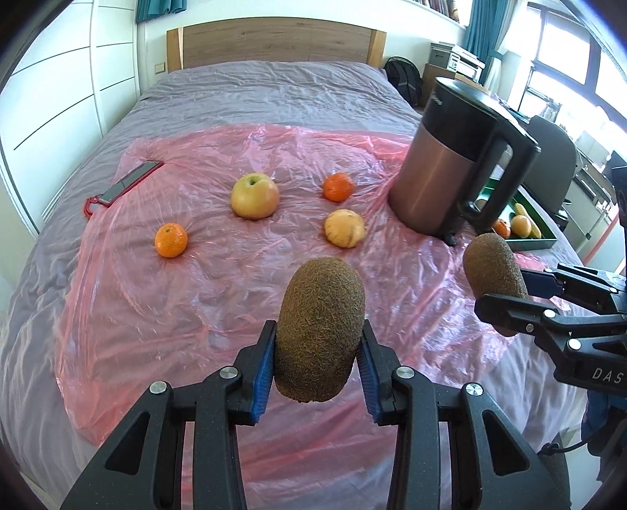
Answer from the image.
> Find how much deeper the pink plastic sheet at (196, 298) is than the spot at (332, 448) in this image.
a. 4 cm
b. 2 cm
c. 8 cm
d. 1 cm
c. 8 cm
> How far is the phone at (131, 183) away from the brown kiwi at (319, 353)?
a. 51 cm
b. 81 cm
a. 51 cm
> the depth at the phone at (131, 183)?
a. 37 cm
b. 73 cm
a. 37 cm
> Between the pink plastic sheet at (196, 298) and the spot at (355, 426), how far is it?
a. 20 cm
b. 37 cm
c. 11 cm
a. 20 cm
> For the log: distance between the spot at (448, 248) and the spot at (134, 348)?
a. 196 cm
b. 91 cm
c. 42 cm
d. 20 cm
c. 42 cm
